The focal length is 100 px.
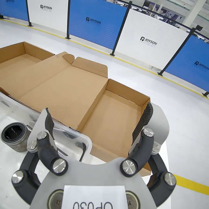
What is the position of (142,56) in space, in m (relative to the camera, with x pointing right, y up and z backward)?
(0.935, 1.210, -2.450)

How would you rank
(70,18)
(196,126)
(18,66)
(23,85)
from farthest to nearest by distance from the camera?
(70,18), (196,126), (18,66), (23,85)

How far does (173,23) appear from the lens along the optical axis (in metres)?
2.11

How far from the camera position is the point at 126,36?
2.24 meters

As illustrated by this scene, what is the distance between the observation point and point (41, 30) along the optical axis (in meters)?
2.46

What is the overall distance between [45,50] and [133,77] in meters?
1.86

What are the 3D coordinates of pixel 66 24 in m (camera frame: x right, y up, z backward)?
(-1.014, 2.089, -2.324)

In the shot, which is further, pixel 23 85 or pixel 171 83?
pixel 171 83

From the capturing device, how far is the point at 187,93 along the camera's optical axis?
229.1 centimetres

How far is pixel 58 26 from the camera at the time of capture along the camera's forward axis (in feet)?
7.90

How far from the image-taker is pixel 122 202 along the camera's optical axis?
0.05 metres

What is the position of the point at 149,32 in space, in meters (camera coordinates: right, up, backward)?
(0.992, 1.594, -2.098)

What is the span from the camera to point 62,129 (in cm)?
20.9

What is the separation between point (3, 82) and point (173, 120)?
1.86 m

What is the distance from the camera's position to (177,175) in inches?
38.59

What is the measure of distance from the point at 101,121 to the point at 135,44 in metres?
2.58

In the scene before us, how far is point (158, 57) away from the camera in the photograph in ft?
7.79

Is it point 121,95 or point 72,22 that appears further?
point 72,22

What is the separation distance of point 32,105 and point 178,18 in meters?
4.16

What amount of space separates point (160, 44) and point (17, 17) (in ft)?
13.74

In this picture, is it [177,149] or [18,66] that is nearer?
[18,66]

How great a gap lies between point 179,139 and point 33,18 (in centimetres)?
434.3

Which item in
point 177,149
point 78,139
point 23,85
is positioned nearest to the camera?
point 78,139
